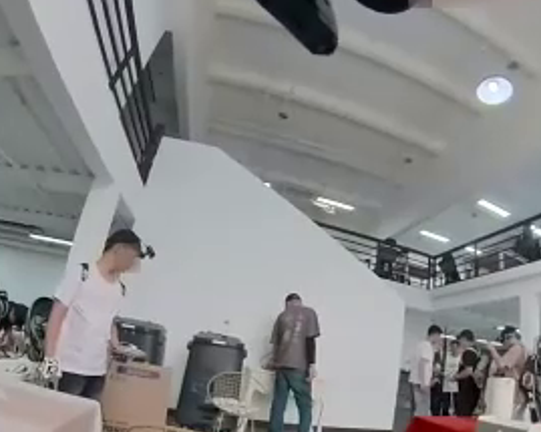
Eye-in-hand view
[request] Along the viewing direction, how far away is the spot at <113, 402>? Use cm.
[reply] 212
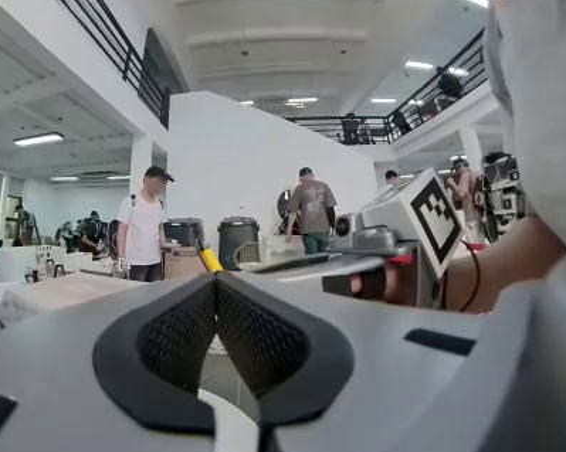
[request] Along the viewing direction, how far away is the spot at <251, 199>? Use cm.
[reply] 350
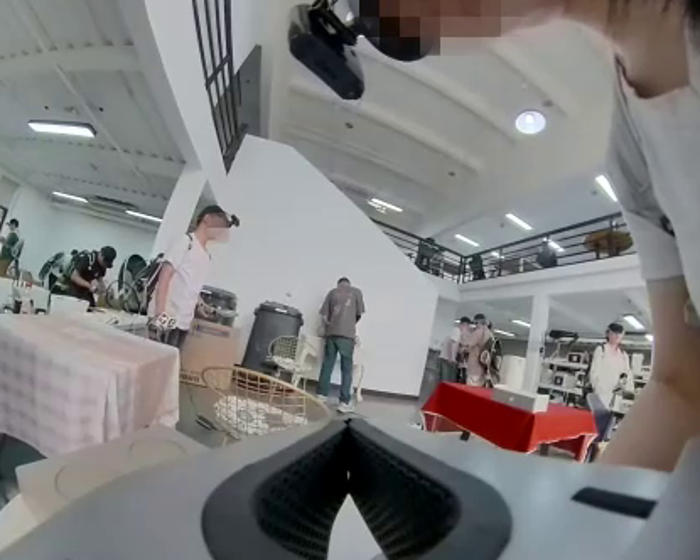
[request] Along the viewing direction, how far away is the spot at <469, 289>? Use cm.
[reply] 582
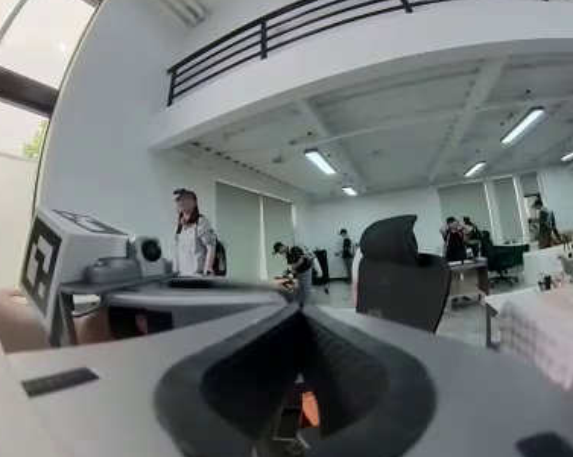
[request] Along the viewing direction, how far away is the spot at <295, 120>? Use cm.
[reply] 266
